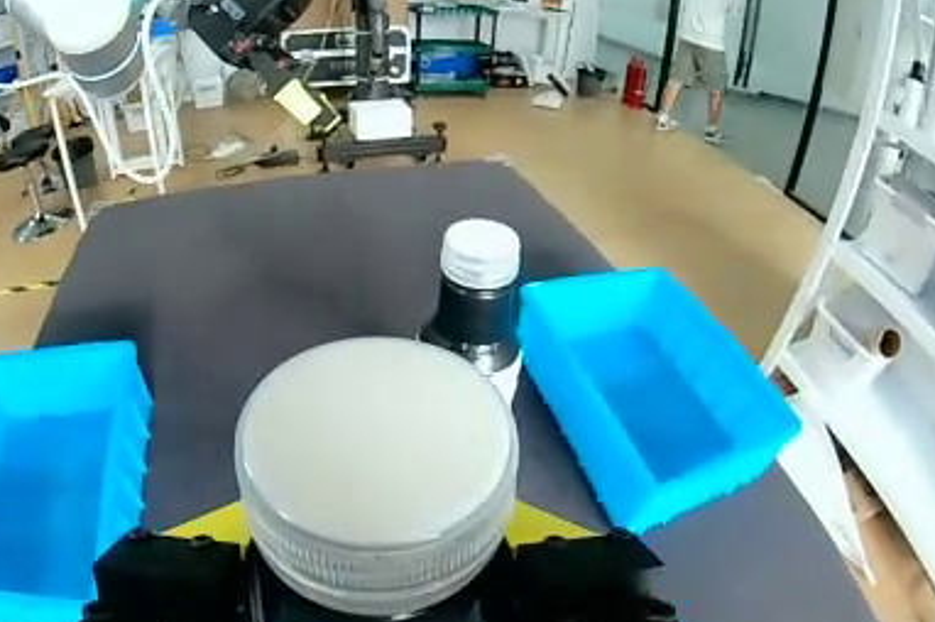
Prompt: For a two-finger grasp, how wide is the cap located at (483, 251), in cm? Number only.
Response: 3.9

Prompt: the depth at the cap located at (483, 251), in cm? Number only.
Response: 25.2

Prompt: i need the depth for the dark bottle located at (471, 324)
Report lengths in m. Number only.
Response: 0.272

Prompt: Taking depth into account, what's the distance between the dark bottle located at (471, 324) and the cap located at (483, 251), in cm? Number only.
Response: 4.2

